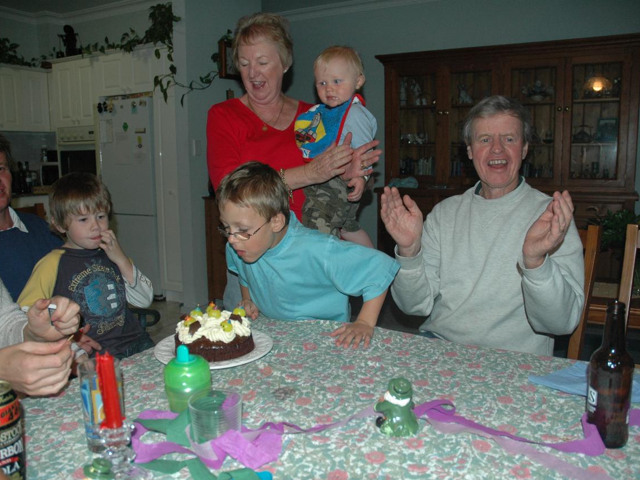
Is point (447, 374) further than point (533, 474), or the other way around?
point (447, 374)

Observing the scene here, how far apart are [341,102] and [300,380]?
131 cm

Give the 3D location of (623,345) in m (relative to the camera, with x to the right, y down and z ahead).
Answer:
(0.52, 0.18, 0.85)

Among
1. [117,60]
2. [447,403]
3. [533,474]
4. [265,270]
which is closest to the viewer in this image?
[533,474]

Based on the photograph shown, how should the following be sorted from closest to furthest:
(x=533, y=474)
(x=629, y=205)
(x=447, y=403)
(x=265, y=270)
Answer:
(x=533, y=474) < (x=447, y=403) < (x=265, y=270) < (x=629, y=205)

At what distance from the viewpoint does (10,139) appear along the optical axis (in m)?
6.01

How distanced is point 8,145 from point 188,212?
244 cm

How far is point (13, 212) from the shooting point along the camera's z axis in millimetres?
2047

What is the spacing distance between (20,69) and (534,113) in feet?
18.1

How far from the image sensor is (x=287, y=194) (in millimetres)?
1711

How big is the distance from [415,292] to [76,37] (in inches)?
239

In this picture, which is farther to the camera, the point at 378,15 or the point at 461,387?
the point at 378,15

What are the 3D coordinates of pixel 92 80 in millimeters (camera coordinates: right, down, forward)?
(-2367, -1659, 5272)

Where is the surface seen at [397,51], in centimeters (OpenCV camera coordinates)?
(79, -192, 510)

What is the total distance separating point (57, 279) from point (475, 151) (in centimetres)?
151

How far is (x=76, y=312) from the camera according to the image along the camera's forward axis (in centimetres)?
108

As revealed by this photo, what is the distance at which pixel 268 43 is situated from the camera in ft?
5.87

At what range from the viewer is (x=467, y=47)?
465 cm

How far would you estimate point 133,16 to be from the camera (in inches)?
221

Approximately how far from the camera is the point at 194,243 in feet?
14.6

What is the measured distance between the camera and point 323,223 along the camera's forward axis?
6.53 ft

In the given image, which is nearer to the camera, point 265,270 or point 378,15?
point 265,270

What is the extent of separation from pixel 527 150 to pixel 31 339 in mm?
1595
